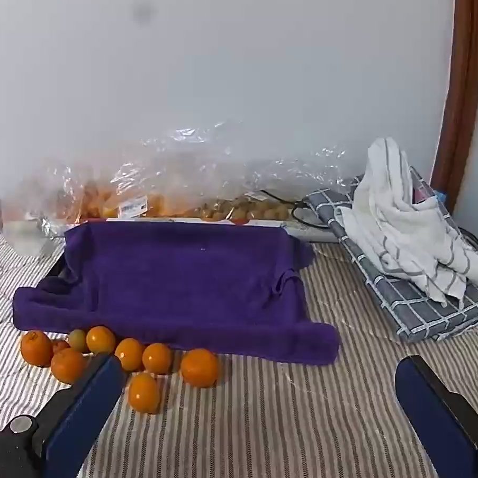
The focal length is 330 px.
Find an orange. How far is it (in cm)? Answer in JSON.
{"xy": [200, 367], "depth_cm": 30.2}
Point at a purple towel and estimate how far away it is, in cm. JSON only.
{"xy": [186, 286], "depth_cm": 42.7}
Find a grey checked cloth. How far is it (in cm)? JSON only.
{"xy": [417, 319], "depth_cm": 35.8}
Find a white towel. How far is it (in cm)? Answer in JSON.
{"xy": [406, 238], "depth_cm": 40.6}
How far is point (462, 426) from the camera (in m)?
0.06
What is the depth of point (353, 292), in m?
0.44
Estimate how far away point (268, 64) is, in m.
0.52
